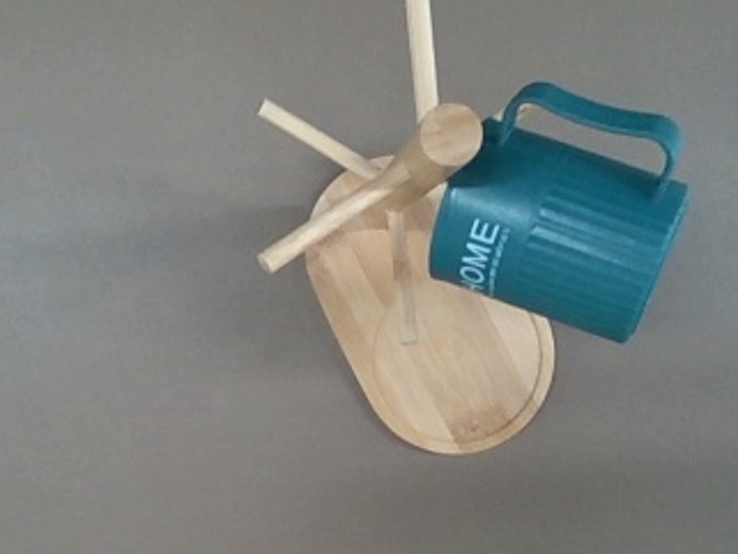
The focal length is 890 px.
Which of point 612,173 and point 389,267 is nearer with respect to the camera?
point 612,173

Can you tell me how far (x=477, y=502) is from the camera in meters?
0.64

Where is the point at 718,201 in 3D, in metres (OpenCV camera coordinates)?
(0.249, -0.053, 0.665)

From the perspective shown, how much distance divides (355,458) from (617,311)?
296 mm

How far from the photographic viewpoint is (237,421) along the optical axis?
0.62 m

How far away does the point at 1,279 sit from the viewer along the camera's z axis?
23.95 inches

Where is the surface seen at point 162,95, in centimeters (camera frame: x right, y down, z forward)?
(-14.5, -12.5, 62.5)

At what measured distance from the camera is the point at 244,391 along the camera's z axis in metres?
0.62

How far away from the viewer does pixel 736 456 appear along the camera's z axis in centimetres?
66.1

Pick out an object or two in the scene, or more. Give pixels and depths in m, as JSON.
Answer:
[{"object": "cup", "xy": [562, 242], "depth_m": 0.377}, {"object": "rack", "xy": [460, 396], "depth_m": 0.631}]

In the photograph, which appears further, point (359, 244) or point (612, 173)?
point (359, 244)

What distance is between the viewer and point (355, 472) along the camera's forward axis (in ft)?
2.07

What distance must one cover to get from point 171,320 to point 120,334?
0.04 m

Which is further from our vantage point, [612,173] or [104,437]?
[104,437]

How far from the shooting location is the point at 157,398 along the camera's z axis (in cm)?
61.7

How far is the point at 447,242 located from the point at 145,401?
1.031 feet

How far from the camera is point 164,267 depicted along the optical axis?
0.62 meters

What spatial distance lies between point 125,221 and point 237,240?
8.0 centimetres
